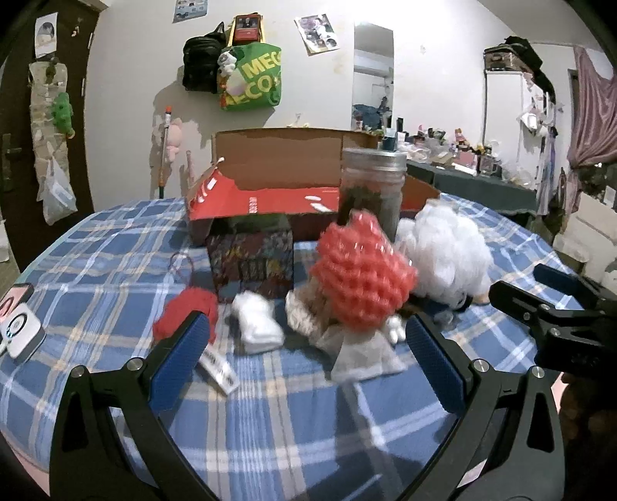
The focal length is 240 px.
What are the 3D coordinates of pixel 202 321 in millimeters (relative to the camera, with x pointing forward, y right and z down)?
(100, -49, 35)

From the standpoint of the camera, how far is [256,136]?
1.510 feet

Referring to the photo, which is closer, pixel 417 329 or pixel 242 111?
pixel 417 329

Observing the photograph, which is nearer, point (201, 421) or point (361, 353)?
point (201, 421)

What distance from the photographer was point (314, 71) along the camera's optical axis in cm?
111.3

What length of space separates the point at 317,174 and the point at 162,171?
987 millimetres

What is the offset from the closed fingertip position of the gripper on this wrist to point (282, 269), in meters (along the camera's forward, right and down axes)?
(0.064, -0.020, -0.015)

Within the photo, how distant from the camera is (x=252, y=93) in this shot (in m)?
0.989

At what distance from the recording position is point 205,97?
3.443ft

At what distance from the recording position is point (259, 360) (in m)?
0.146

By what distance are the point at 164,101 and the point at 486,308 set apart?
1.550 m

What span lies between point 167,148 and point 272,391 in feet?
4.318

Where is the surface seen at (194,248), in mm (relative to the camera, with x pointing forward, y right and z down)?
(275, -140, 3)

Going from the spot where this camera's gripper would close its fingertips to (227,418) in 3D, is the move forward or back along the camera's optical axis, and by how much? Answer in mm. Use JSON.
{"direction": "back", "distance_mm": 26}

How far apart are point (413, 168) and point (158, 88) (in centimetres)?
143.7

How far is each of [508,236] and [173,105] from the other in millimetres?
1542

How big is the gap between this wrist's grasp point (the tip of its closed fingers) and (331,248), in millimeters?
41

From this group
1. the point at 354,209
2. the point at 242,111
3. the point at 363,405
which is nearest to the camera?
the point at 363,405

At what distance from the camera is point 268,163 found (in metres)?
0.492

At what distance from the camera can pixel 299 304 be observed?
0.530 ft

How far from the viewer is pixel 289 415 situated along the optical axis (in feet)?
0.364

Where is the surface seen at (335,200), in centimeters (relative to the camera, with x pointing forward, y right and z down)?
(46.1, 5.7, -8.9)

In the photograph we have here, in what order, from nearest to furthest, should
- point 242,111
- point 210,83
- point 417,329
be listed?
point 417,329
point 210,83
point 242,111

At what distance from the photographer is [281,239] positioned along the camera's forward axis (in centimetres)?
18.2

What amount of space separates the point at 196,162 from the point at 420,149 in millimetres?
1266

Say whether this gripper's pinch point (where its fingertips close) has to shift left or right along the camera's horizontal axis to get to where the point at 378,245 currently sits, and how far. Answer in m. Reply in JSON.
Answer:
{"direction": "right", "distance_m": 0.043}

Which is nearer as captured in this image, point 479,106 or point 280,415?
point 280,415
